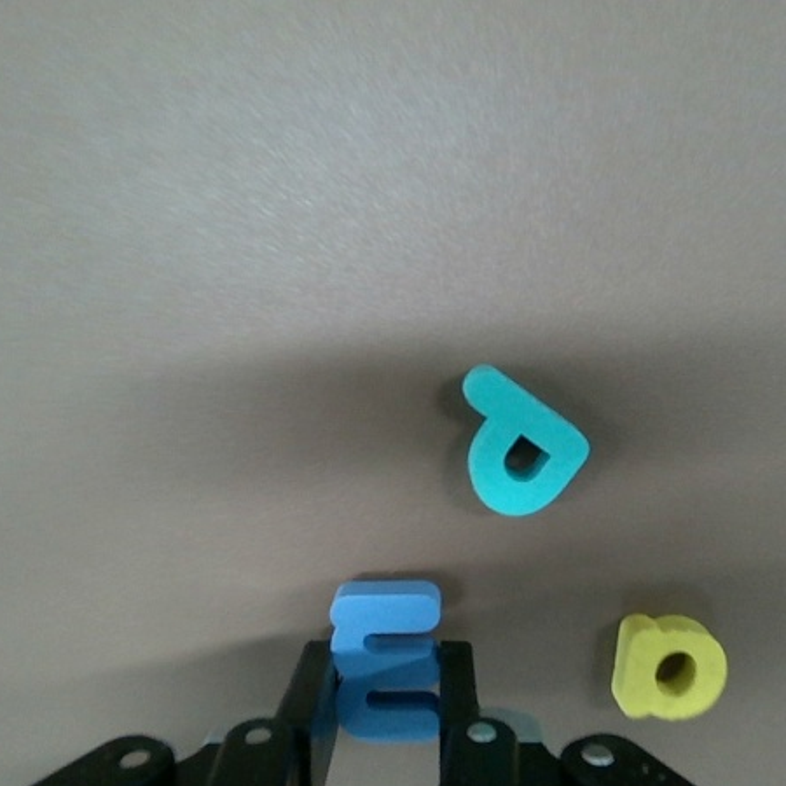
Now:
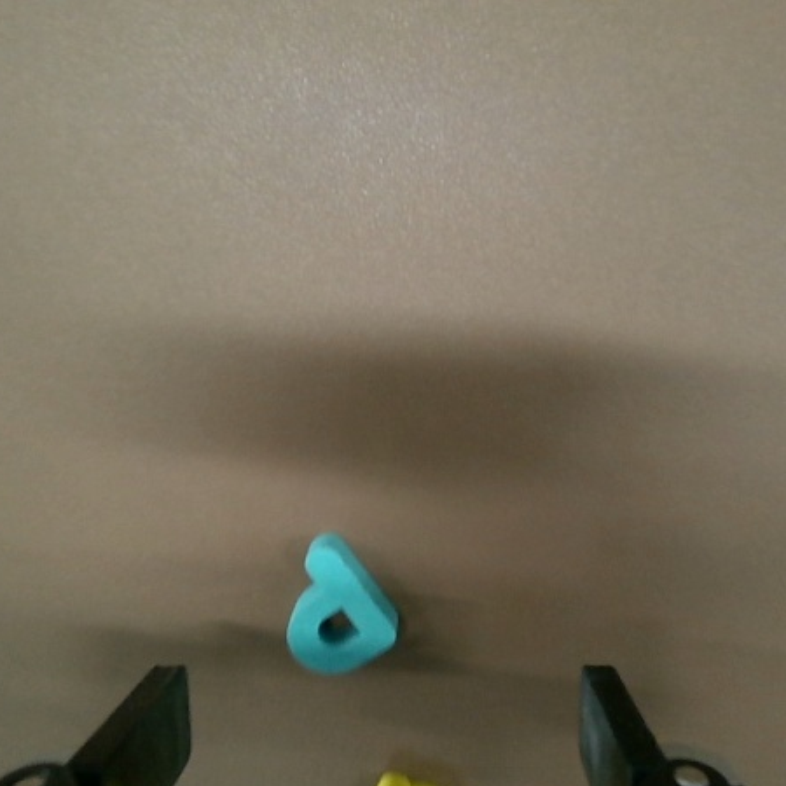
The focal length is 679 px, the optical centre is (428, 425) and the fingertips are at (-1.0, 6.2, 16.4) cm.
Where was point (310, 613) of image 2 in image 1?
[489, 452]
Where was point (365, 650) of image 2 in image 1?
[562, 471]
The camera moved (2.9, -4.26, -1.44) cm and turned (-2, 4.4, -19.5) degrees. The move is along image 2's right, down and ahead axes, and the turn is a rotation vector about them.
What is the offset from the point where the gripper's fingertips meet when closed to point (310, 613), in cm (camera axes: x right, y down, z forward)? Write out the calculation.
Match in image 1: (489, 452)
Lens distortion: small
Without the rotation = (489, 452) rotated by (2, -4.4, 19.5) degrees = (429, 439)
Disparity in y = 439 − 613 = -174 px
Pixels from centre = 439 − 425 = 14 px
Depth = (focal length × move down − pixels from centre × move ahead) / disparity = (679 × (-4.26) − 14 × (-1.44)) / (-174) = (-2892.54 − (-20.16)) / (-174) = -2872.38 / (-174) = 16.5 cm
Right of the camera = (x − centre x) × depth / focal length = (310 − 428) × 16.5 / 679 = -2.9 cm
Down from the camera = (y − centre y) × depth / focal length = (613 − 425) × 16.5 / 679 = 4.6 cm
From the fingertips = (right, down, depth) − fingertips = (-2.9, 4.6, 16.5) − (-1.0, 6.2, 16.4) = (-1.9, -1.6, 0.1) cm
Between the fingers? maybe
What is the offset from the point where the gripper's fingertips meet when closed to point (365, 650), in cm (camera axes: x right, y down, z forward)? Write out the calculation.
Match in image 1: (562, 471)
Lens distortion: small
Without the rotation = (562, 471) rotated by (2, -4.4, 19.5) degrees = (491, 480)
Disparity in y = 480 − 650 = -170 px
Pixels from centre = 480 − 425 = 55 px
Depth = (focal length × move down − pixels from centre × move ahead) / disparity = (679 × (-4.26) − 55 × (-1.44)) / (-170) = (-2892.54 − (-79.2)) / (-170) = -2813.34 / (-170) = 16.5 cm
Right of the camera = (x − centre x) × depth / focal length = (365 − 428) × 16.5 / 679 = -1.5 cm
Down from the camera = (y − centre y) × depth / focal length = (650 − 425) × 16.5 / 679 = 5.5 cm
From the fingertips = (right, down, depth) − fingertips = (-1.5, 5.5, 16.5) − (-1.0, 6.2, 16.4) = (-0.5, -0.7, 0.1) cm
Between the fingers? yes
